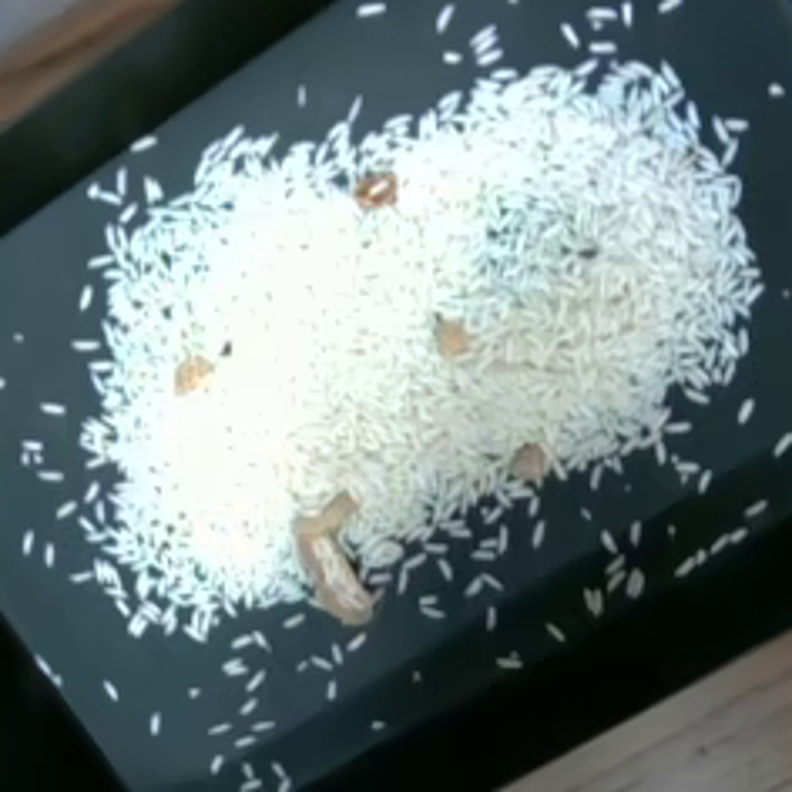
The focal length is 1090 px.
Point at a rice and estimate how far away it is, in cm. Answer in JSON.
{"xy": [555, 239], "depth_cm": 26.8}
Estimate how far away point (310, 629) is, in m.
0.296
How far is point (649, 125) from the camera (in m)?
0.260
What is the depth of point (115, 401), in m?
0.284
